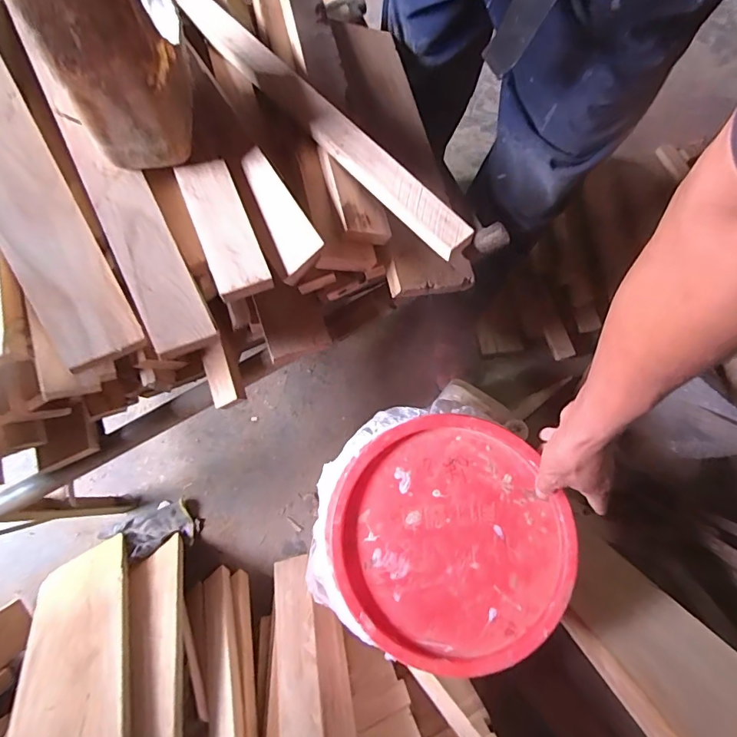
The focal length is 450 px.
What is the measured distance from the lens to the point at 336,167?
47.6cm

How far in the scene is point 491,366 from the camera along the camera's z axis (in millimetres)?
1060

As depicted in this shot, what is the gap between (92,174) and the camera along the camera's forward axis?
43.5cm

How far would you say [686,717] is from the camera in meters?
0.474

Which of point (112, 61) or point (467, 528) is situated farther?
point (467, 528)

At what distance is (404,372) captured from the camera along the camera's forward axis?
1.003m

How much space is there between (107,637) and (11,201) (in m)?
0.613

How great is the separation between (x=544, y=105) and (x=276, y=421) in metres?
0.754

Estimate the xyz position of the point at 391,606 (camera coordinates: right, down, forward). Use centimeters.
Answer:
(2.7, 28.3, 53.9)

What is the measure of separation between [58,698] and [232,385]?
500 mm

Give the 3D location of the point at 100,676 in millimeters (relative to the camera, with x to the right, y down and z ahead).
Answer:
(-363, 418, 613)

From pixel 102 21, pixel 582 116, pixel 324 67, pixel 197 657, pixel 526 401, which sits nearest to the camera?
pixel 102 21

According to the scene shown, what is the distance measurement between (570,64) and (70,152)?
0.508m

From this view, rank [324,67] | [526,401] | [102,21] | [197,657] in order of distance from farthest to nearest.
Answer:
[526,401] > [197,657] > [324,67] > [102,21]

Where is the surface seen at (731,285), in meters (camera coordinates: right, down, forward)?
(0.213, -0.049, 0.265)

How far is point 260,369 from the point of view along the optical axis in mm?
567

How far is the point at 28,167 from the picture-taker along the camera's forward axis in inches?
16.75

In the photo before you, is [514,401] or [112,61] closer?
[112,61]

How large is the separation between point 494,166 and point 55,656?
93.6cm

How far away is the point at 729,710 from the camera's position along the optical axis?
0.476 m

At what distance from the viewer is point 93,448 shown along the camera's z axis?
558mm

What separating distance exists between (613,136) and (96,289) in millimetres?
565
